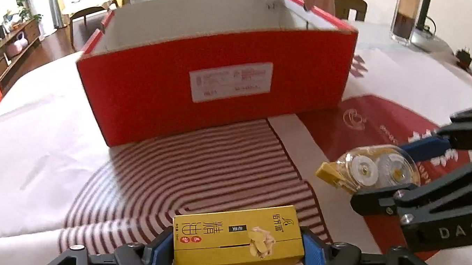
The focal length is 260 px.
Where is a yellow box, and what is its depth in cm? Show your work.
Position in the image: (260, 238)
Opposite edges: (174, 247), (301, 236)
Size in pixels = √((301 − 174)² + (247 − 236)²) = 127 px
Real size ≈ 6.5 cm
Depth = focal length × real size ÷ size in pixels = 260 × 6.5 ÷ 127 = 13.3 cm
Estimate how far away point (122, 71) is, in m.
0.20
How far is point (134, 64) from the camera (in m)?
0.20
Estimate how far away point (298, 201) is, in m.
0.21
